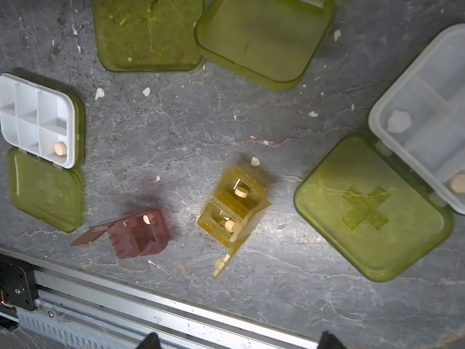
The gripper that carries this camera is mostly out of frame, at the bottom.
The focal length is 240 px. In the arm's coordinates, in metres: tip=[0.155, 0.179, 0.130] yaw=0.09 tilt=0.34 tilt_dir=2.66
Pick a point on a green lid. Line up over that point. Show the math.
Green lid: at (362, 199)
Where the gripper would land: (287, 230)
Gap right in the picture ≈ 0.057 m
Gap up in the picture ≈ 0.032 m
Picture right, in the arm's axes = (cos(yaw), sin(yaw)) = (cos(0.09), sin(0.09)) = (0.996, 0.090)
Picture up, in the arm's axes = (-sin(yaw), cos(yaw)) = (-0.090, 0.996)
Move = gap right × picture right + gap up × picture up = 0.057 × (0.996, 0.090) + 0.032 × (-0.090, 0.996) = (0.054, 0.037) m
New position = tip + move = (0.155, 0.179) + (0.054, 0.037) = (0.209, 0.216) m
Distance to move = √(0.054² + 0.037²) = 0.065 m
Lined up before moving (within 0.02 m)? 0.065 ≥ 0.02, so no
